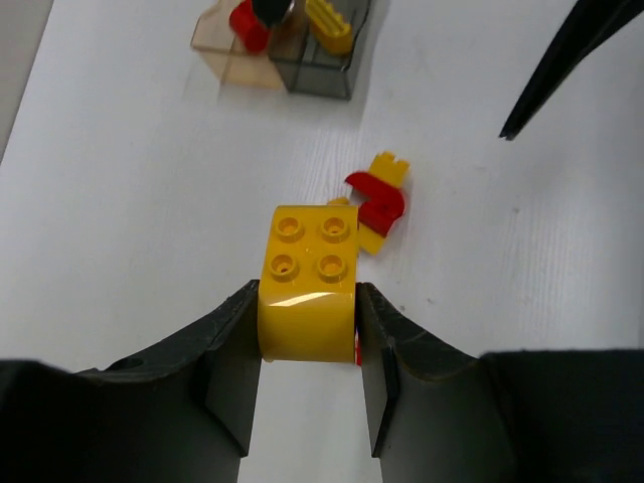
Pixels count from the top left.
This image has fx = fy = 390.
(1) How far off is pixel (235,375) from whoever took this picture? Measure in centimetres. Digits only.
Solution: 9.7
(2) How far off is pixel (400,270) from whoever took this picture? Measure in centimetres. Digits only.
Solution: 38.1
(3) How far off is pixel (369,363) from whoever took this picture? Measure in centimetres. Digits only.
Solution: 10.0
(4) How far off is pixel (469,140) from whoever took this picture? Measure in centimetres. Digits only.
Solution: 39.3
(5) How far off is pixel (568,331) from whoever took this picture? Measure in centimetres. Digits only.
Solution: 35.3
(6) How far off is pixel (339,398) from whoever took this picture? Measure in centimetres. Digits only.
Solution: 36.8
